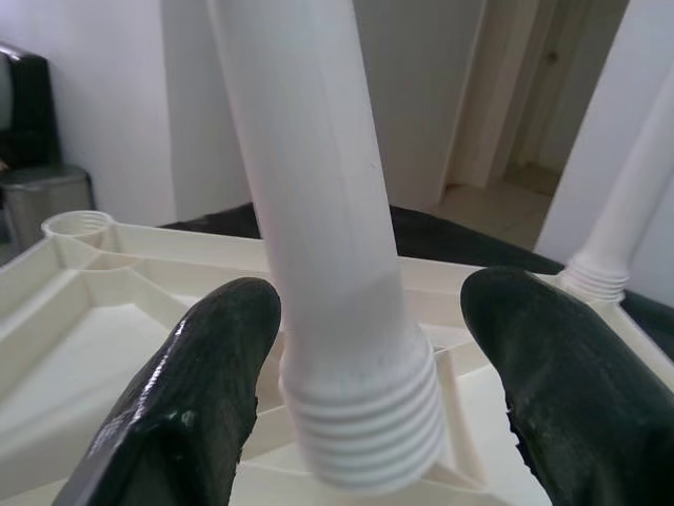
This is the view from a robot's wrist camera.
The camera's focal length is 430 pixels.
Work out how far point (568, 447) is from the camera's viewpoint. In cm, please. No need to be exact.
Answer:
Point (568, 447) is at a depth of 6 centimeters.
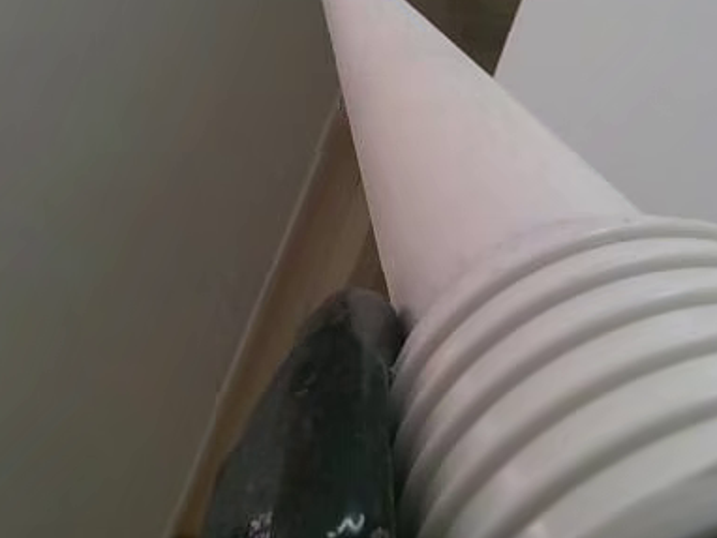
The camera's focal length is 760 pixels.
Work out how far point (520, 383) is from the camera's viewpoint. In cm, please. No need to be exact.
Answer:
Point (520, 383) is at a depth of 7 centimeters.
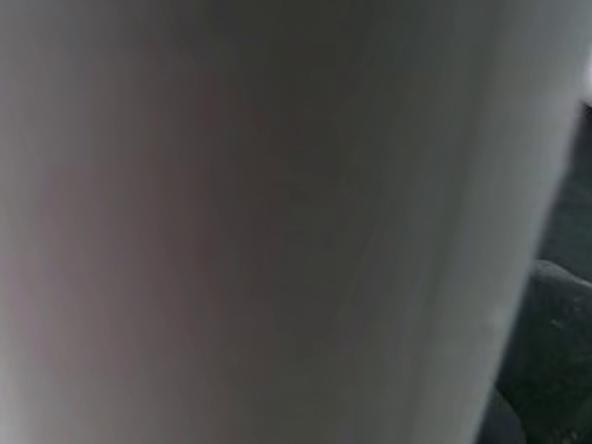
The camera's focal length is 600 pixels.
Work out how far point (569, 440) is from the camera's viewpoint. In cm, please. No need to be exact.
Answer:
Point (569, 440) is at a depth of 7 centimeters.
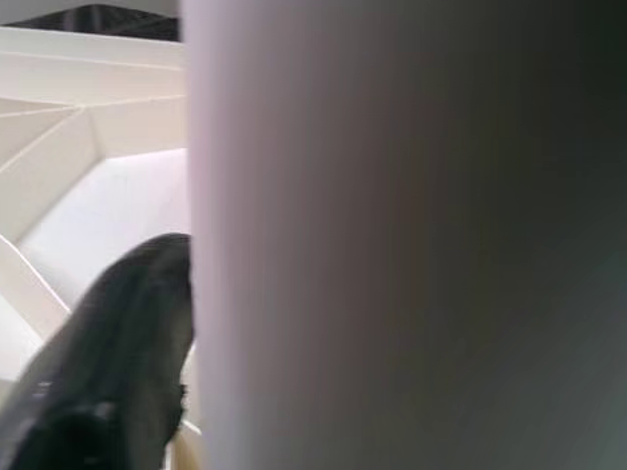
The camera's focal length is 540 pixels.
Work out how far point (110, 349) is from the camera's viewpoint. In cm, please. No need to be exact.
Answer:
Point (110, 349) is at a depth of 7 centimeters.
